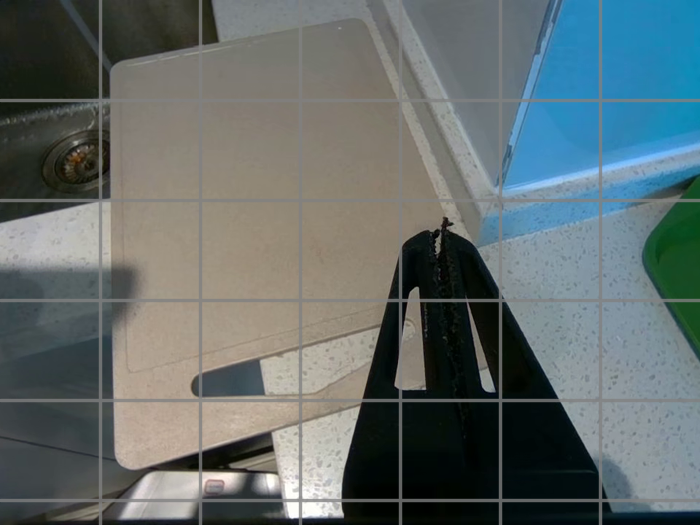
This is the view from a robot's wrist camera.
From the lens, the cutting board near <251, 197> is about 38 centimetres away.
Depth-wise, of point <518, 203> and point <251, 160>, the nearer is point <518, 203>.
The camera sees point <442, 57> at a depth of 35 centimetres.
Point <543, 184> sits 32 centimetres from the camera.
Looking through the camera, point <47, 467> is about 70 centimetres away.
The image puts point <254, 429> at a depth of 29 centimetres.
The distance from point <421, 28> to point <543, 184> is 17 centimetres.
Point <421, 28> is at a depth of 38 centimetres.
